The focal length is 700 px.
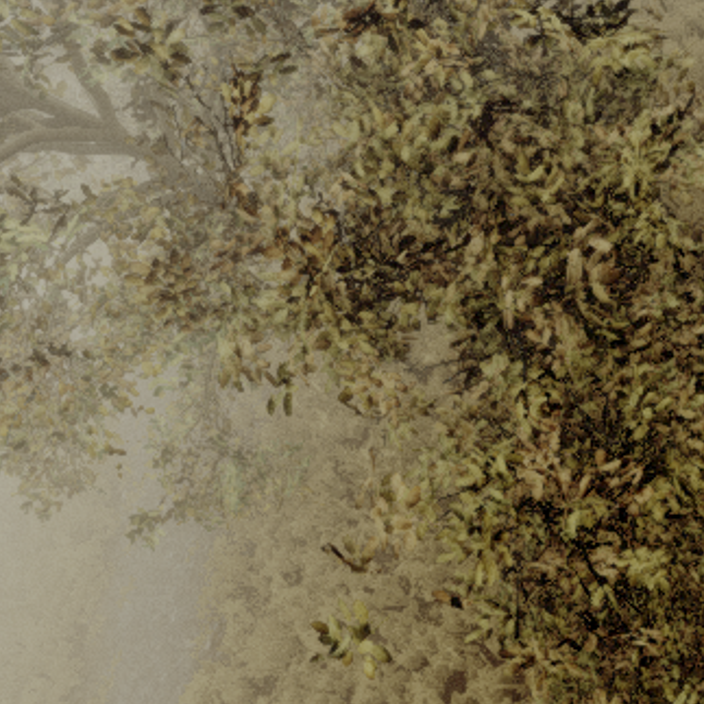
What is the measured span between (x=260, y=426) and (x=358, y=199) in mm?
10477

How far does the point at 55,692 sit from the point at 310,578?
667 centimetres

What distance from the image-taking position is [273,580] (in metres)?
10.8

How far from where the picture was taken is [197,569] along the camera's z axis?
13.2 m

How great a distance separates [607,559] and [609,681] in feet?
4.04

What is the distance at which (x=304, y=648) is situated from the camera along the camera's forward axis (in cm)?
995

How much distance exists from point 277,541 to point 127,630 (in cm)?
397

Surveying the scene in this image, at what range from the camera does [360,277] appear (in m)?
4.29

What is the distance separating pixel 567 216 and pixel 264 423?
1081cm

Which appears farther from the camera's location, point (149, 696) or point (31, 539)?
point (31, 539)

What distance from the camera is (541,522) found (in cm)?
384

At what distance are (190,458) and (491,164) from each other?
723 centimetres

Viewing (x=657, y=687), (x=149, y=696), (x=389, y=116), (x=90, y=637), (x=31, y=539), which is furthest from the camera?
(x=31, y=539)

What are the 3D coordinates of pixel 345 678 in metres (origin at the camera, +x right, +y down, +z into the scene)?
(0.00, 4.12, 8.88)

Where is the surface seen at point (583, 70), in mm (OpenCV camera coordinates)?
(2204, -2647, 6307)

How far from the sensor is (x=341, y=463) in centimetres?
1154

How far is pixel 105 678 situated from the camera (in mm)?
13306

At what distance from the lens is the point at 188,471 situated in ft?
33.8

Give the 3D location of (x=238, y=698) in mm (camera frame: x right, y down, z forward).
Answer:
(-1481, 4892, 10222)

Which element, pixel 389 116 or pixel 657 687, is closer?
pixel 657 687

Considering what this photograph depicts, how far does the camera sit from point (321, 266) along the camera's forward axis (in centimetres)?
403

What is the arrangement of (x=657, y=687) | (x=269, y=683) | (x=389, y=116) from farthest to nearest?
1. (x=269, y=683)
2. (x=389, y=116)
3. (x=657, y=687)

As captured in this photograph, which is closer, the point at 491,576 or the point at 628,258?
the point at 491,576
